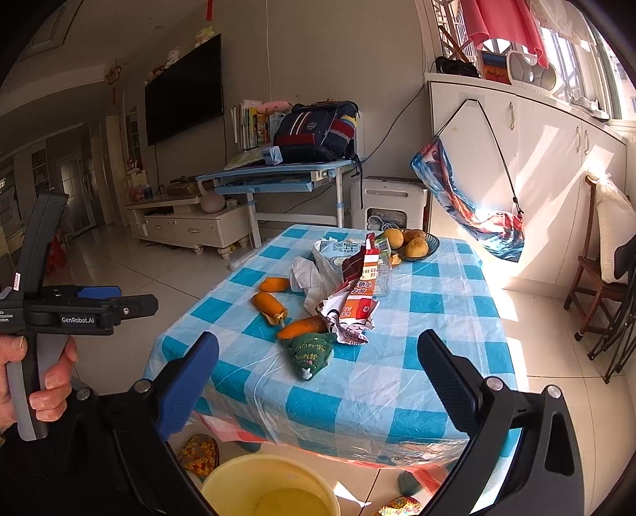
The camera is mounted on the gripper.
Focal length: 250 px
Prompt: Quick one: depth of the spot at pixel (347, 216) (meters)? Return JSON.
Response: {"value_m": 1.287}

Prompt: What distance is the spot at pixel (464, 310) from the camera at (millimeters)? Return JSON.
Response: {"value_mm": 324}

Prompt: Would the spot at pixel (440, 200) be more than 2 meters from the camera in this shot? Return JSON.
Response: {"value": false}

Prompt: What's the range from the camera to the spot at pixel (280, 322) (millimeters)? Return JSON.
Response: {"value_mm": 330}

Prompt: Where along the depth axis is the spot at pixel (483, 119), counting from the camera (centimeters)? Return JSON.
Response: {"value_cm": 70.5}

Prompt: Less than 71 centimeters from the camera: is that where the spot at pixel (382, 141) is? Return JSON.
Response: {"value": false}

